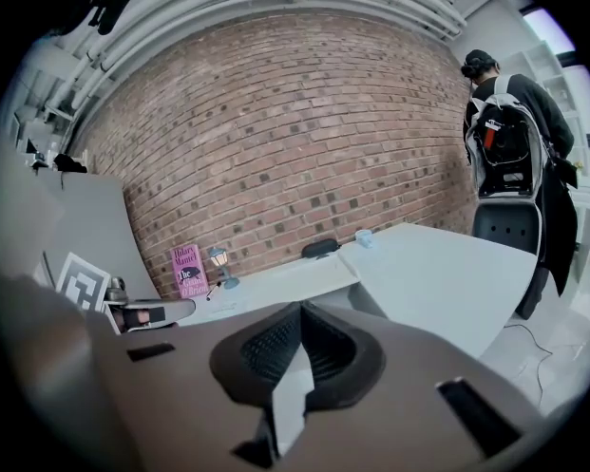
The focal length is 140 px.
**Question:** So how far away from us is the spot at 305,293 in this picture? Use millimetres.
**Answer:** around 282 mm

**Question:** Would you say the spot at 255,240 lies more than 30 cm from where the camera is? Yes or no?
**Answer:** yes

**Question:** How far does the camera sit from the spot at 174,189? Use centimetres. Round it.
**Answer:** around 58 cm

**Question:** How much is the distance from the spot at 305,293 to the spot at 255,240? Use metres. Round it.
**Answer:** around 0.44 m

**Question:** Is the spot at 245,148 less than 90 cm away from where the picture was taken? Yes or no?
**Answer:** yes

